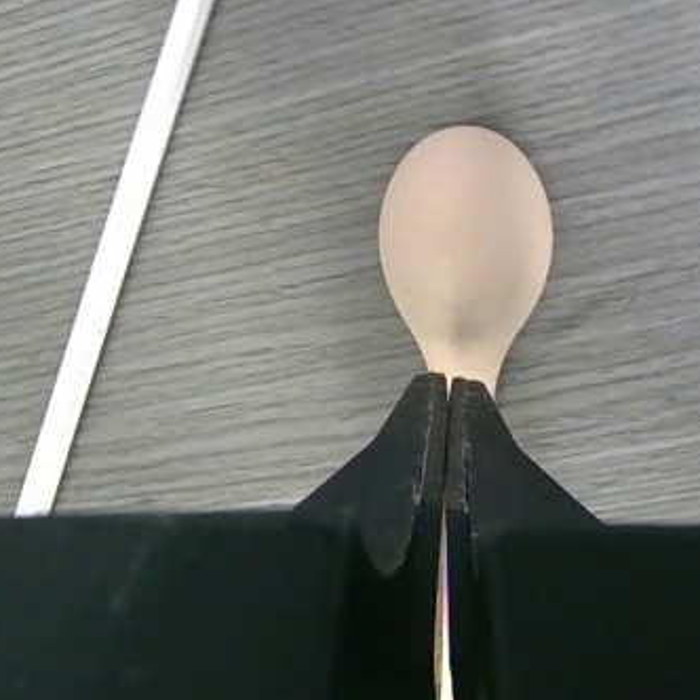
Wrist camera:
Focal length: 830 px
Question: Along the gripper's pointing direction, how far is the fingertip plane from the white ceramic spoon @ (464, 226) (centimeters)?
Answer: 2.6

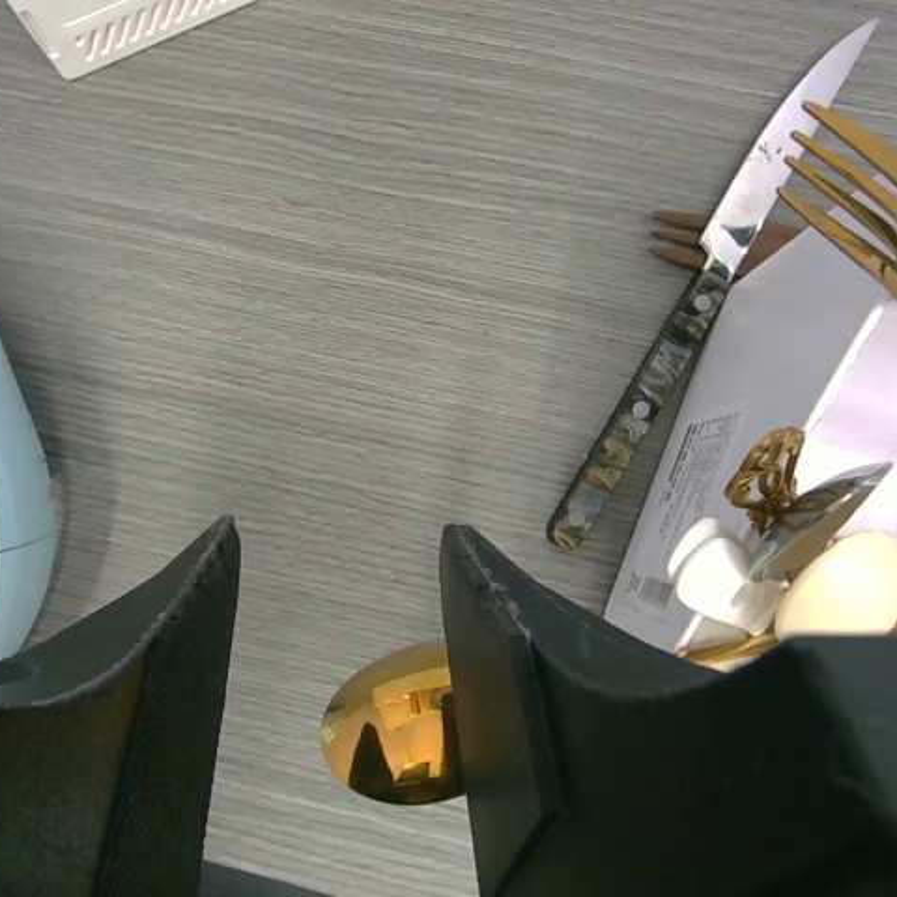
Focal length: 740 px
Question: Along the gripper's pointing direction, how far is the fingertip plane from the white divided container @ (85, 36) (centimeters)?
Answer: 21.5

